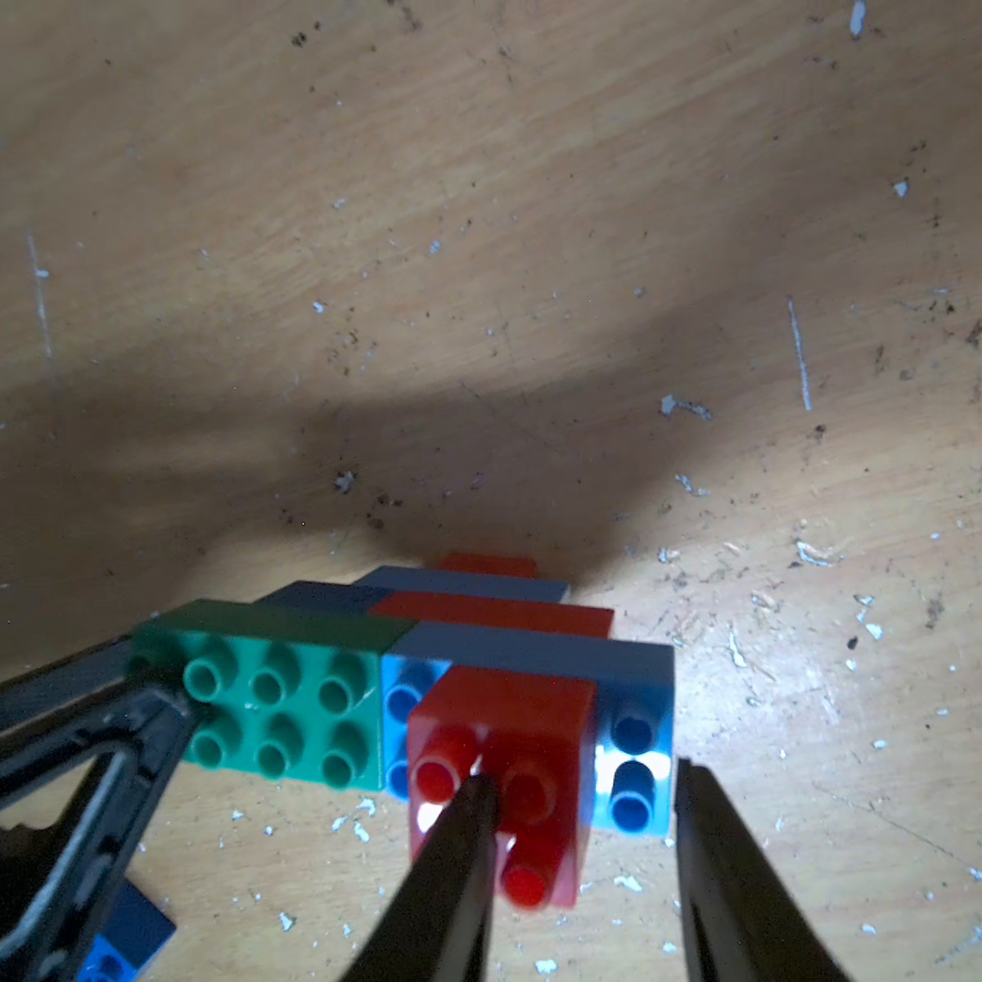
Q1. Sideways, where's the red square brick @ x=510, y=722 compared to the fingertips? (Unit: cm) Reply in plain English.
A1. To be in line with the red square brick @ x=510, y=722, the fingertips should slide 1.1 cm to the left.

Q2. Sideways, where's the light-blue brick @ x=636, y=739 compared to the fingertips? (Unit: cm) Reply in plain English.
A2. To be in line with the light-blue brick @ x=636, y=739, the fingertips should slide 1.2 cm to the right.

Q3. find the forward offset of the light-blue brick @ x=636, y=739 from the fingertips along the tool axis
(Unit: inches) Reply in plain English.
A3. Depth-wise, along the approach, the light-blue brick @ x=636, y=739 lies in front of the fingers by 0.5 in.

